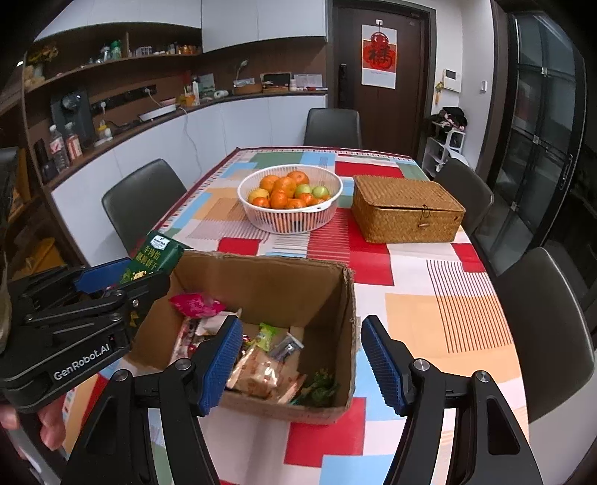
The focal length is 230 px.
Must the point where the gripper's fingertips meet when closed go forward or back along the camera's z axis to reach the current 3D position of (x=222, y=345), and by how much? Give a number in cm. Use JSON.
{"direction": "back", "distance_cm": 3.8}

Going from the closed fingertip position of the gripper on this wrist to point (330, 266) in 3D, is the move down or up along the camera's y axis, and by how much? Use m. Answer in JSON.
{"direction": "up", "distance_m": 0.026}

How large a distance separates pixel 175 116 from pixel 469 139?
219.8 centimetres

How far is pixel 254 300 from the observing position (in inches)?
11.52

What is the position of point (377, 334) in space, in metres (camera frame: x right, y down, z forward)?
(0.035, 0.036, 0.099)

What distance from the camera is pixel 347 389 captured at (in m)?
0.15

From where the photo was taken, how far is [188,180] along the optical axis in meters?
1.36

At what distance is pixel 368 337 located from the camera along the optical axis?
0.11m

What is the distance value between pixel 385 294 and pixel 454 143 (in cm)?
189.9

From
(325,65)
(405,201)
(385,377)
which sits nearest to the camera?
(385,377)

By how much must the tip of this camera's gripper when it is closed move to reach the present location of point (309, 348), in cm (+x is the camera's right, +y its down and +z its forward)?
(1.0, 9.1, 17.4)

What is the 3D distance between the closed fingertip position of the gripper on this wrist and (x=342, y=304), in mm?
126

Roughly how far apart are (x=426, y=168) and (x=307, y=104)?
49.42 inches

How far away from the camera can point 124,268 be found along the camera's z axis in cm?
14.7

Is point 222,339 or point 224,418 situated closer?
point 222,339

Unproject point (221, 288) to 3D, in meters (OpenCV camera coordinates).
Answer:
(-0.105, 0.042, 0.286)

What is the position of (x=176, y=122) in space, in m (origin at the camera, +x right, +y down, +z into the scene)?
(-0.787, -0.846, 1.104)

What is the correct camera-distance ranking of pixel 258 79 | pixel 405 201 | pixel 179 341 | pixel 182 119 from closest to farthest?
1. pixel 179 341
2. pixel 405 201
3. pixel 182 119
4. pixel 258 79

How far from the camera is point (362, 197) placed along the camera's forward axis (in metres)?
0.45

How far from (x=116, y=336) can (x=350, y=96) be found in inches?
92.82

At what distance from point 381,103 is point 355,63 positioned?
46.9cm

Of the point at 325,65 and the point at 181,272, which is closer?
the point at 181,272

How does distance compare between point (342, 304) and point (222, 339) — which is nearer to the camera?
point (222, 339)

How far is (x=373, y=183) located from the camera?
497 millimetres

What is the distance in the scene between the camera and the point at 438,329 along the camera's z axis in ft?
1.05

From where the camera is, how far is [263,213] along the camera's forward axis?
46.7cm

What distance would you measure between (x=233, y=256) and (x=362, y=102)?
2.23 metres
